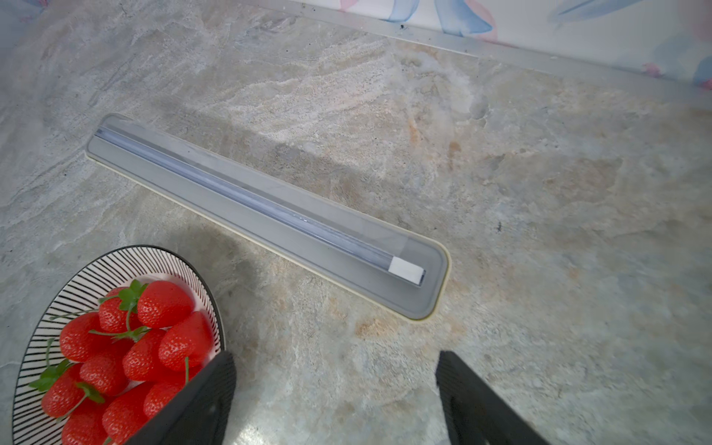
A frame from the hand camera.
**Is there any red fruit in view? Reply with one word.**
Yes

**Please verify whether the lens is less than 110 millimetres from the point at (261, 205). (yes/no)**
no

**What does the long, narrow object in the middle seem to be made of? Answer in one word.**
Plastic

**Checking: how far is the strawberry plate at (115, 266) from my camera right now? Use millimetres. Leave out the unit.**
246

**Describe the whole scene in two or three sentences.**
A long, narrow grey object with rounded corners and a small white piece near one end lies on a grey-beige, stone-patterned surface. At the lower left is a striped bowl of strawberries with green leaves, and two dark gripper fingers reach in from the bottom edge. Along the top is a white background with pink and blue floral patterns.

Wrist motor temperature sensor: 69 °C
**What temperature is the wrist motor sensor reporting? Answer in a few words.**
69 °C

